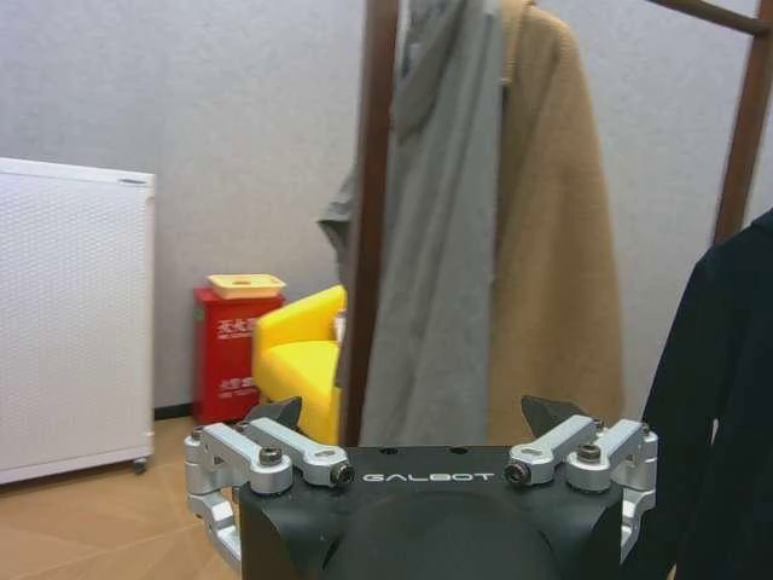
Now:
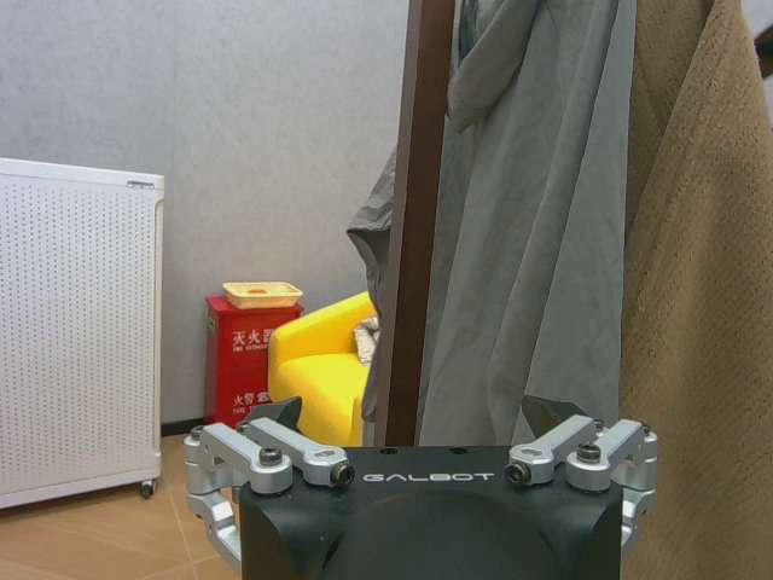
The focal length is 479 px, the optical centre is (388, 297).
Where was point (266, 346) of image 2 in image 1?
[250, 334]
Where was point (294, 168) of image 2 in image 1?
[275, 167]
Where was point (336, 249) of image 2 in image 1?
[315, 243]
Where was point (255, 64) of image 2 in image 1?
[238, 68]
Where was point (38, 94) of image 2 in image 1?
[31, 97]
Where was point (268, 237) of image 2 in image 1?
[252, 232]
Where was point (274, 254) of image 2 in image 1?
[257, 248]
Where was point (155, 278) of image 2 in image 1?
[146, 270]
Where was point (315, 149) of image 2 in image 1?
[296, 148]
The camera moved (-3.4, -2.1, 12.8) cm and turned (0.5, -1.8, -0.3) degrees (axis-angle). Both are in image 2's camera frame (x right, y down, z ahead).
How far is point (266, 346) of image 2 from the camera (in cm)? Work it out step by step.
In image 1: (250, 334)
Lens distortion: small
With the camera's turn undone = (250, 334) rotated by (-0.5, 1.8, 0.3) degrees = (266, 337)
Disparity in y = 337 - 346 = -9 px, too small to triangulate
Estimated depth: about 174.7 cm
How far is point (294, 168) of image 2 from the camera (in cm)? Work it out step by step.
In image 1: (275, 167)
Lens distortion: small
With the camera's turn undone = (275, 167) rotated by (-0.5, 1.8, 0.3) degrees = (292, 172)
Disparity in y = 172 - 168 = 4 px, too small to triangulate
Estimated depth: about 192.0 cm
